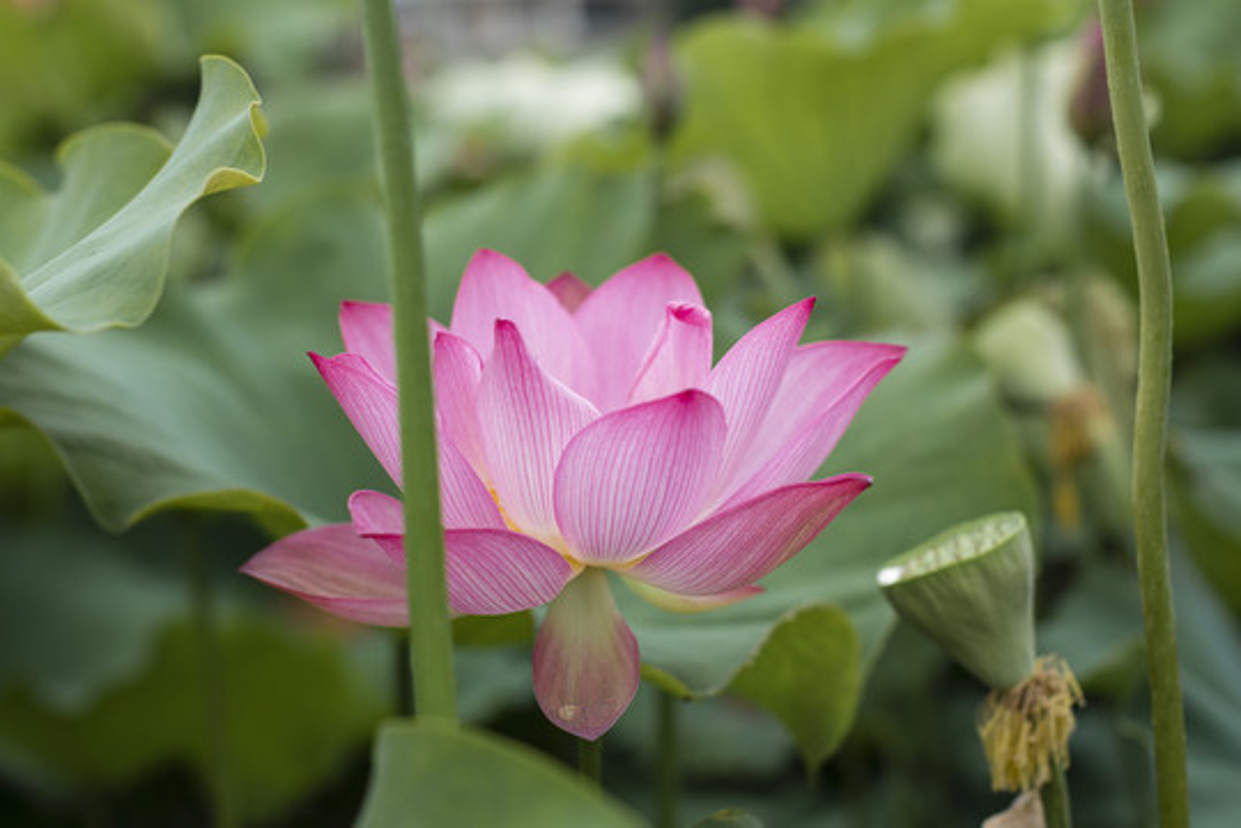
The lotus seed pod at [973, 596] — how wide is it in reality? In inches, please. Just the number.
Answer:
2.1
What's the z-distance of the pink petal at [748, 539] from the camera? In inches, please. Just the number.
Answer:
25.2
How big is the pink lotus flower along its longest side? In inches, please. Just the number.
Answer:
8.5
